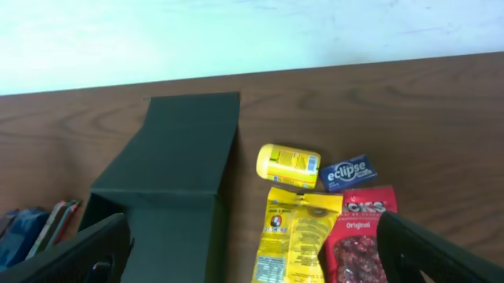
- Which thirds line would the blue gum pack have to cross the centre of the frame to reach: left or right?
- Left
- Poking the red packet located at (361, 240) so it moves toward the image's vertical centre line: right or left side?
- Right
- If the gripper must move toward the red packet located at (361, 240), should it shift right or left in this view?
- Right
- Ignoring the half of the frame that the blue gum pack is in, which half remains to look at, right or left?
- Left
